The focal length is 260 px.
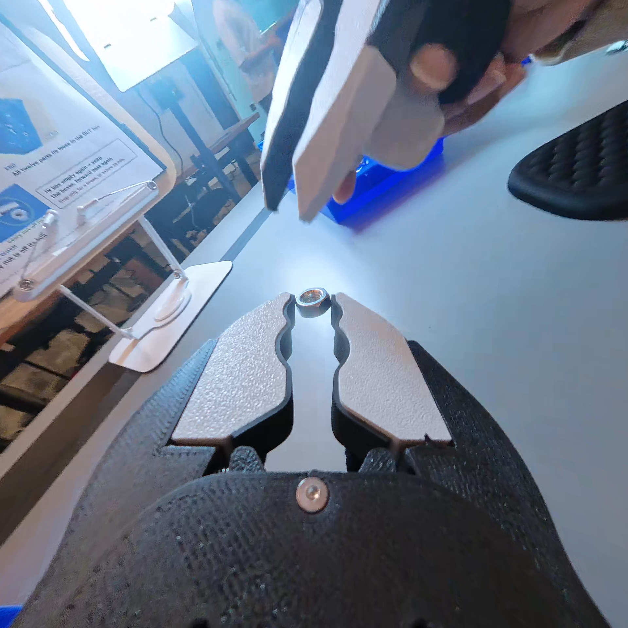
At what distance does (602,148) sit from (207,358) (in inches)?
14.11

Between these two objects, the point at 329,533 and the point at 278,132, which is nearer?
the point at 329,533

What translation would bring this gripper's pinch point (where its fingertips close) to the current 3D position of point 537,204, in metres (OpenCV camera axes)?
(0.206, -0.092, 0.099)

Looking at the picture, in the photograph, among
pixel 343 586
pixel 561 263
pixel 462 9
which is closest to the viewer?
pixel 343 586

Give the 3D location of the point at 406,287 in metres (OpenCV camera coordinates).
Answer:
(0.090, -0.026, 0.256)

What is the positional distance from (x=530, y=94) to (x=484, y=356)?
446mm

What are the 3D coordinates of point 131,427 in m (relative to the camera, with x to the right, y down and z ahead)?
(-0.045, 0.028, 0.065)

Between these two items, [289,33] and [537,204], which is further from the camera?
[537,204]

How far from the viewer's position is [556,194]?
0.225 m

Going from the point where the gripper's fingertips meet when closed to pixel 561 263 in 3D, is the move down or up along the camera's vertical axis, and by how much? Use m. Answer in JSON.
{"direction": "up", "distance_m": 0.030}

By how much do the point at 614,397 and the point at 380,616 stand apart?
18.5cm

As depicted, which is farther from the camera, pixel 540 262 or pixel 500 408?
pixel 540 262

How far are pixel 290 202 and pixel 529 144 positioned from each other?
37.7cm

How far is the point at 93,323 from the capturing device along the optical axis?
9.390 feet

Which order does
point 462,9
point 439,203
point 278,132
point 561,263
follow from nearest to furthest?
1. point 462,9
2. point 278,132
3. point 561,263
4. point 439,203

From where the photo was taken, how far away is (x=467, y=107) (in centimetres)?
13.3

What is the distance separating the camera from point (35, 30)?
0.323 metres

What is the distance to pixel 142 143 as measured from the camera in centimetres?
38.3

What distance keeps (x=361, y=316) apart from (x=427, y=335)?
0.130 m

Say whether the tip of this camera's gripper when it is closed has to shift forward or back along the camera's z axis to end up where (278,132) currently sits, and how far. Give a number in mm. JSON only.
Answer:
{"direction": "back", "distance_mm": 20}

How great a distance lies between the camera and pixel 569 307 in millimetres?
180

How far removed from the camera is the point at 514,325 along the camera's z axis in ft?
0.619

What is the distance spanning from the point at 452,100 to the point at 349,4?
5.0 cm

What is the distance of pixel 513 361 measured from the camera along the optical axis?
0.573 ft

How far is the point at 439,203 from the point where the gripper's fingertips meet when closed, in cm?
26.1

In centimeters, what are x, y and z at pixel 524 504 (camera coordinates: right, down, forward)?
(4.2, 3.8, 5.2)

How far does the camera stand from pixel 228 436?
0.064 meters
